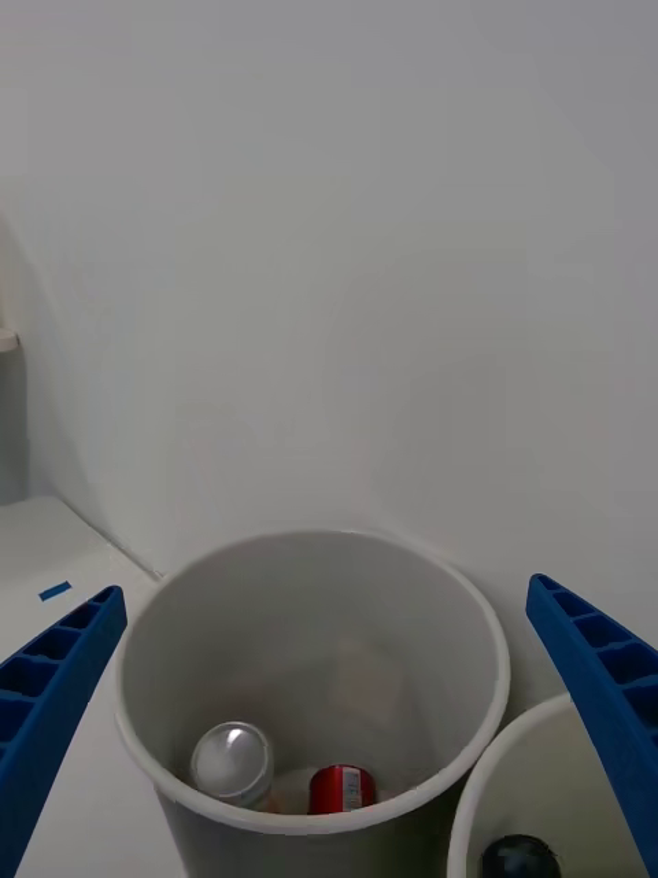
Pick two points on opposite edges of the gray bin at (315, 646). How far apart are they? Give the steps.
True size ≈ 18.9 cm
Edges: (117, 705), (506, 705)
Apparent size = 506 - 117 = 389 px
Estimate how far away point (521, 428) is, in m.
0.28
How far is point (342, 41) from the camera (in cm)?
30.5
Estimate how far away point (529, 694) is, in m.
0.33
